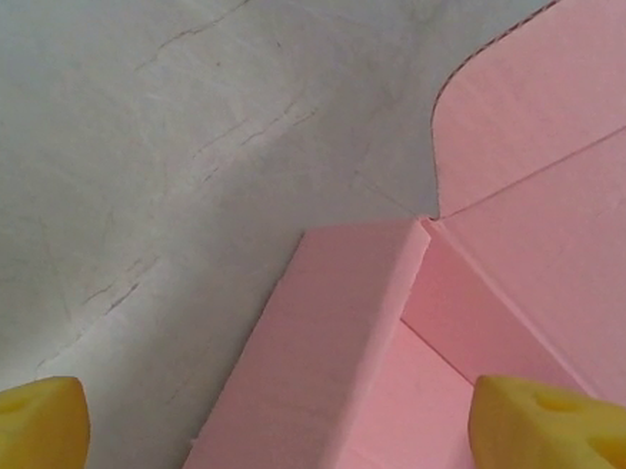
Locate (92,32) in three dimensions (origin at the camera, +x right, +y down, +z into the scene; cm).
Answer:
(-5.1, -4.7, 12.3)

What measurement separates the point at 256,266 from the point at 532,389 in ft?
0.268

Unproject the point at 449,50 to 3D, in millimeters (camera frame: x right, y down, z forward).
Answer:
(50, -67, 205)

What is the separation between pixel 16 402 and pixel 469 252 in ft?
0.342

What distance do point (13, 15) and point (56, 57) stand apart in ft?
0.040

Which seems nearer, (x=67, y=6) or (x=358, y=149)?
(x=67, y=6)

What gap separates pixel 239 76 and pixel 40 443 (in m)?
0.103

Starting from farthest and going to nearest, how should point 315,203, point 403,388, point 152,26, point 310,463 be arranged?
point 403,388 > point 315,203 > point 152,26 > point 310,463

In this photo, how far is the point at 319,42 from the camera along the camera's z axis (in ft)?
0.545

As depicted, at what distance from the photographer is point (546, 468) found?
0.074 metres

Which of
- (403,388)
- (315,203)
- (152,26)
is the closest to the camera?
(152,26)

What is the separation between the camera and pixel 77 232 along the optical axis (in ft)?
0.400

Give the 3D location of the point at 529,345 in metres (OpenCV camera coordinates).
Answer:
(0.061, 0.031, 0.167)

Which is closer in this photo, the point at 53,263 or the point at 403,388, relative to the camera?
the point at 53,263

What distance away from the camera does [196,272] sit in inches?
5.53

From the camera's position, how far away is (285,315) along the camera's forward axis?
0.472ft

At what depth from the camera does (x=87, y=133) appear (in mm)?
123

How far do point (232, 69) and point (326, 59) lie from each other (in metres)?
0.034

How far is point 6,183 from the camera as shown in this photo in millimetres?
112

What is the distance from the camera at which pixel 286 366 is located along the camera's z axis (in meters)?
0.131

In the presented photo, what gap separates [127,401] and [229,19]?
0.328ft

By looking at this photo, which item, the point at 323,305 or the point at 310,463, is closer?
the point at 310,463

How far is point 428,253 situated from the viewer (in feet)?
0.478
